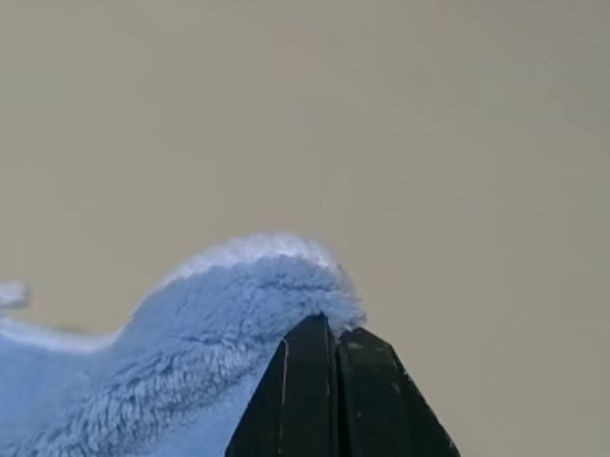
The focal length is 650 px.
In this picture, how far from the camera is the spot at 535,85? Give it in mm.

roughly 434 millimetres

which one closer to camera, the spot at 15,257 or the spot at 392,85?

the spot at 15,257

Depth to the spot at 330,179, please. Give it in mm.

roughly 334 millimetres

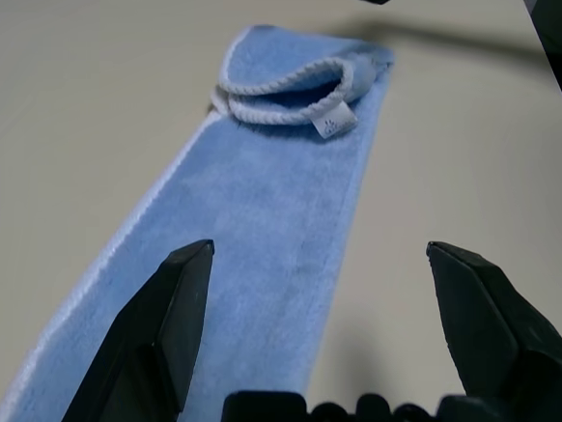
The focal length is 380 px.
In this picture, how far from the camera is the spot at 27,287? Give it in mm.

roughly 191 millimetres

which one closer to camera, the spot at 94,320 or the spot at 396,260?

the spot at 94,320

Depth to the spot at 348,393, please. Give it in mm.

roughly 163 millimetres

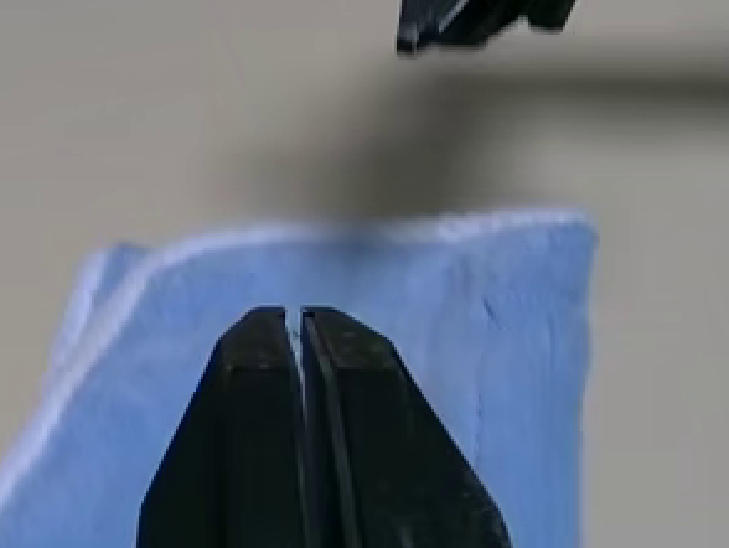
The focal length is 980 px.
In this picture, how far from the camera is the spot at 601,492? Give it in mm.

roughly 265 millimetres

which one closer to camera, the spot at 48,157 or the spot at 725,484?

the spot at 725,484

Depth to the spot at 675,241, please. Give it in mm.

roughly 349 millimetres

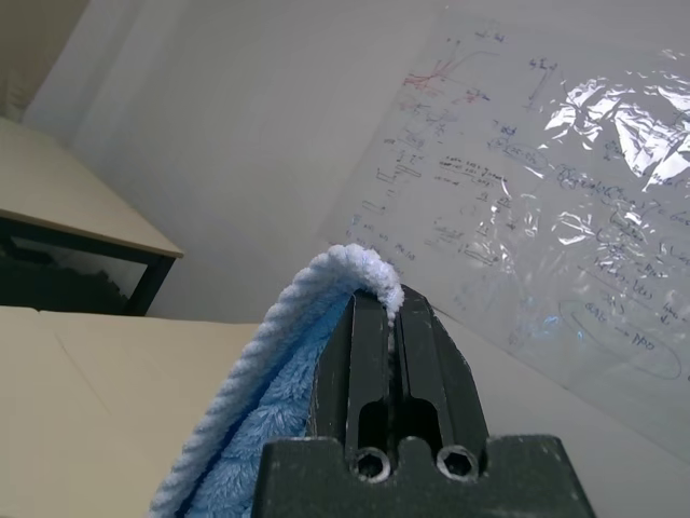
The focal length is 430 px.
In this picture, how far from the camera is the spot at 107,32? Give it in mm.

roughly 1850 millimetres

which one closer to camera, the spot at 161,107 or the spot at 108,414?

the spot at 108,414

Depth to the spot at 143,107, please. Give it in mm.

roughly 1826 millimetres

